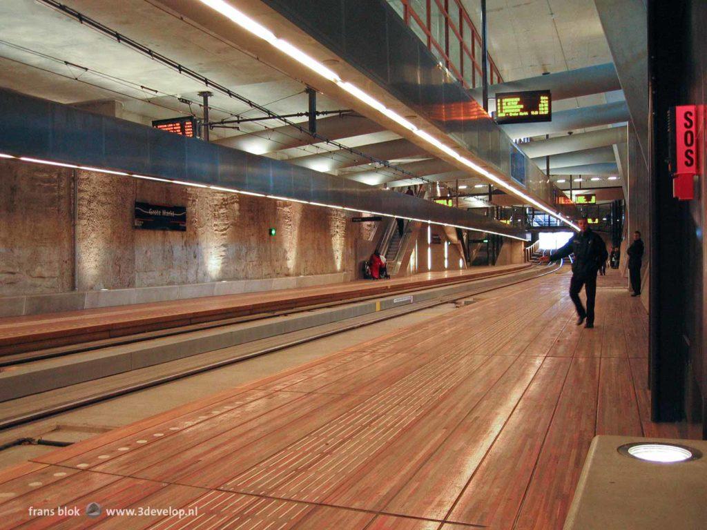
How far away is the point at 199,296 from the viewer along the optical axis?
49.6 ft

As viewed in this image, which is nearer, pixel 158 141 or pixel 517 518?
pixel 517 518

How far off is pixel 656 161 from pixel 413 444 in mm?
2185

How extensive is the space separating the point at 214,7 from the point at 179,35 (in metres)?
7.21

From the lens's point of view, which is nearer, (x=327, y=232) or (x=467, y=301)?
(x=467, y=301)

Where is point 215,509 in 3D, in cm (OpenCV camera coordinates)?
(-58, 102, 250)

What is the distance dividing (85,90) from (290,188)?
5.05 metres

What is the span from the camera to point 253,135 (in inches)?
686

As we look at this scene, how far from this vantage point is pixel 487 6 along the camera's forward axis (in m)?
13.7

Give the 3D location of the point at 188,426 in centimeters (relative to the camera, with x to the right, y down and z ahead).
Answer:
(-106, 104, 381)

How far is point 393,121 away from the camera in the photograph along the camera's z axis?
284 inches

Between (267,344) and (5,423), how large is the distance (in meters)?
5.23

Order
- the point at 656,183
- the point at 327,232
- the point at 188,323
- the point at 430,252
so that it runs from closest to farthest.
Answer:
the point at 656,183 → the point at 188,323 → the point at 327,232 → the point at 430,252

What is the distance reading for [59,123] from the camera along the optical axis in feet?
28.5

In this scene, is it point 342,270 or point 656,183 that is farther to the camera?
point 342,270

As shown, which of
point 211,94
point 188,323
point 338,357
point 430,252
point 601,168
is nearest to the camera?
point 338,357

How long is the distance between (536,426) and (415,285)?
16.9 metres

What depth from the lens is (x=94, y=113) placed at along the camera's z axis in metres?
9.45

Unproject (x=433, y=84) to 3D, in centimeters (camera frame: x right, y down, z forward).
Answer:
(109, -244, 806)

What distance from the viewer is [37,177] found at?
11156 millimetres

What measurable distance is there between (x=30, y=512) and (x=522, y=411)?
2.91m

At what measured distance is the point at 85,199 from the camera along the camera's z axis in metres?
12.1

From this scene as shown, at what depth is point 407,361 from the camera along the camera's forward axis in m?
6.09
